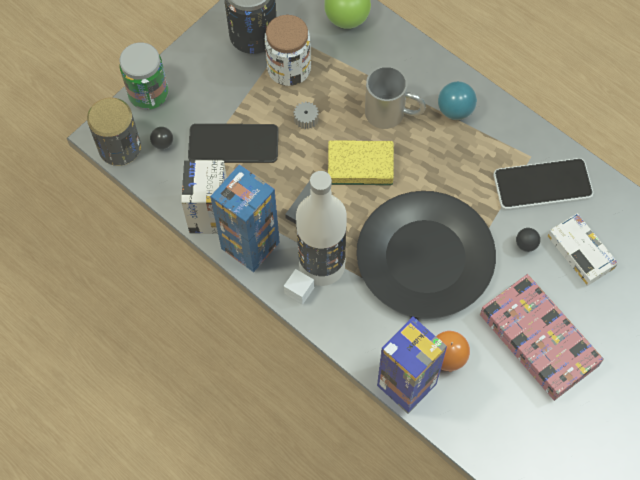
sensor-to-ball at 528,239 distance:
6.2 feet
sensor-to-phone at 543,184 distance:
6.5 feet
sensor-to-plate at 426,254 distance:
6.3 feet
